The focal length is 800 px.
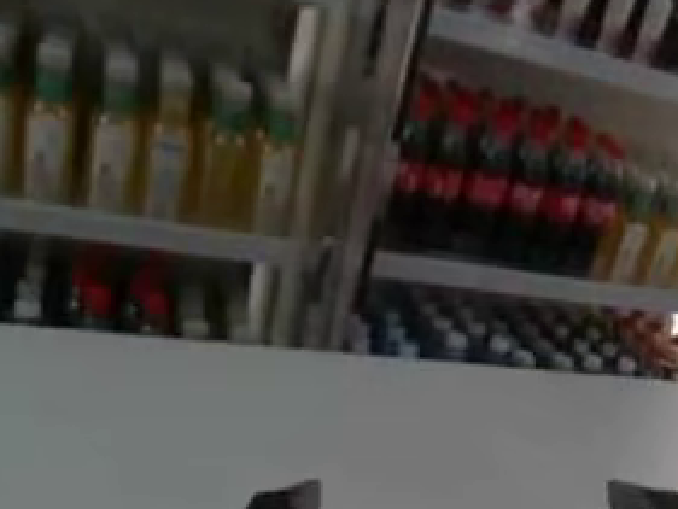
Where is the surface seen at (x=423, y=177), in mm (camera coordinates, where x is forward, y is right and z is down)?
(1179, 127, -112)

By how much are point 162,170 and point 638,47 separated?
2.462 ft

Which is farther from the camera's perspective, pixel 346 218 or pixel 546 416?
pixel 346 218

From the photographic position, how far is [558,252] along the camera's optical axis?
1.282 meters

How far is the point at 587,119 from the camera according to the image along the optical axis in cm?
159.4

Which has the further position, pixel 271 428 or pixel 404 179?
pixel 404 179

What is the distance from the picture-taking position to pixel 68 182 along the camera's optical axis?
1.058m

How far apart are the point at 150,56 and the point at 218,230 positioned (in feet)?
0.852

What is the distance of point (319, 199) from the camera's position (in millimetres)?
1072

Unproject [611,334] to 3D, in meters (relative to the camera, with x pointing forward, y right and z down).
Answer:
(1.500, 0.532, 0.154)

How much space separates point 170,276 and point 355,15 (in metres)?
0.514

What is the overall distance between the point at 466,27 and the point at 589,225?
1.263 feet

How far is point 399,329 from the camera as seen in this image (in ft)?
4.384

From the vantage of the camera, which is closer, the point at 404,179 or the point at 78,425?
the point at 78,425

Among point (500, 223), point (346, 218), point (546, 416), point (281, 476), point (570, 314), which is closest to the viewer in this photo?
point (281, 476)

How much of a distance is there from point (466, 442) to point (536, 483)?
2.29 inches

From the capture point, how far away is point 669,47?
1266 millimetres

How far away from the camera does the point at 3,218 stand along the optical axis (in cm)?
102.6

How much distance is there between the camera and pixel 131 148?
105.9cm

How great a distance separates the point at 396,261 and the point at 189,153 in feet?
1.086

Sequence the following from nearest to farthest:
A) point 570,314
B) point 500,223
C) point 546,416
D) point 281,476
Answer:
point 281,476 → point 546,416 → point 500,223 → point 570,314

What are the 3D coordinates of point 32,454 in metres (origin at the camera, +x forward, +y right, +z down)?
(0.440, -0.164, 0.108)

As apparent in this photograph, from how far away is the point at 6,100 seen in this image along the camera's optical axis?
3.316ft
